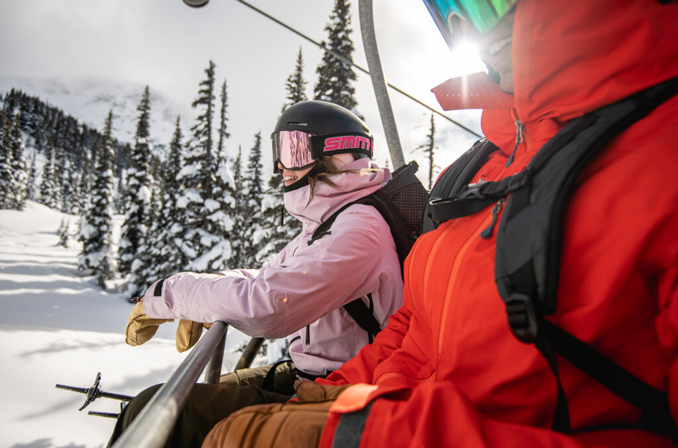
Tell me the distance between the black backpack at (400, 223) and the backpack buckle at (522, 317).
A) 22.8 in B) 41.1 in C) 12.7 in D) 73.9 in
A) 22.8 in
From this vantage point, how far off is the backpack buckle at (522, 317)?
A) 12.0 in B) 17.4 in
B) 17.4 in
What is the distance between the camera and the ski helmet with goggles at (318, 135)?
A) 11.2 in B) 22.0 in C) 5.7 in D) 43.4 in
D) 43.4 in
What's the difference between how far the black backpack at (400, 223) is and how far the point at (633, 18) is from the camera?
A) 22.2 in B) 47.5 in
A) 22.2 in
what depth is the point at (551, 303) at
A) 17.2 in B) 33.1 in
A) 17.2 in
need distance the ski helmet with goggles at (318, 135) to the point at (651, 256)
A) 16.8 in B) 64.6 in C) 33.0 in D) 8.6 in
C) 33.0 in
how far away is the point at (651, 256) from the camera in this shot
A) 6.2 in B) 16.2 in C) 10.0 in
B) 16.2 in
